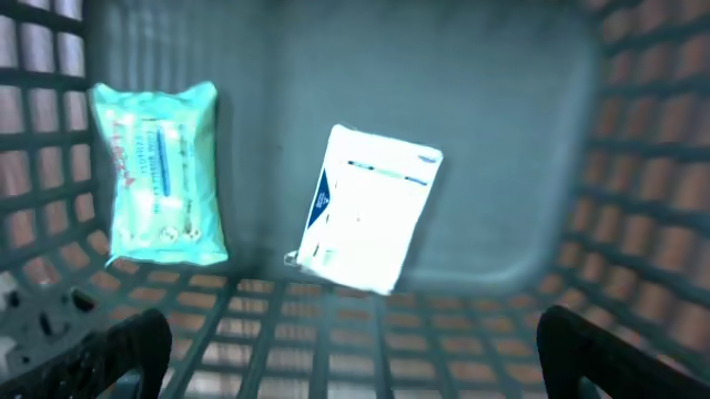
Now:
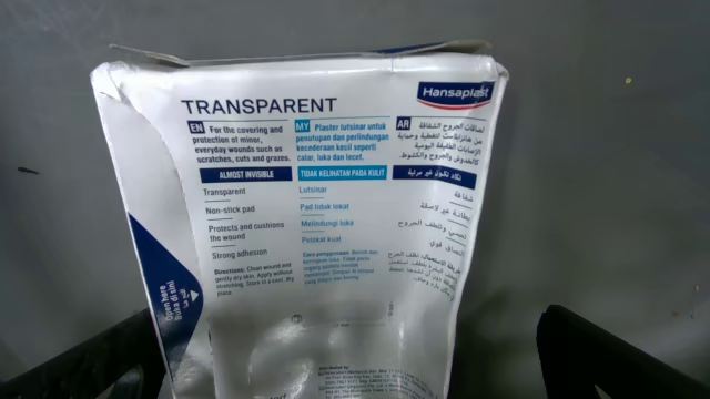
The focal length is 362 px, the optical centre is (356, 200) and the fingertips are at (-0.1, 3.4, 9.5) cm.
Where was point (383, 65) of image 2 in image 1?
[408, 149]
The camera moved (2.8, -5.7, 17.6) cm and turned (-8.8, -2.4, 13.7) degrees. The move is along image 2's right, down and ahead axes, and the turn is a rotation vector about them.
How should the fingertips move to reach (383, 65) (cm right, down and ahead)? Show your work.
Match in image 1: (408, 149)
Lens distortion: small, but there's too little parallax to triangulate reliably
Depth ≈ 7.8 cm
Right of the camera = (x - centre x) * depth / focal length = (383 - 356) * 7.8 / 362 = 0.6 cm
Down from the camera = (y - centre y) * depth / focal length = (65 - 200) * 7.8 / 362 = -2.9 cm
From the fingertips = (right, down, depth) - fingertips = (0.6, -2.9, 7.8) - (-0.1, 3.4, 9.5) = (0.7, -6.3, -1.7) cm
Would closing now pinch that exact spot? no
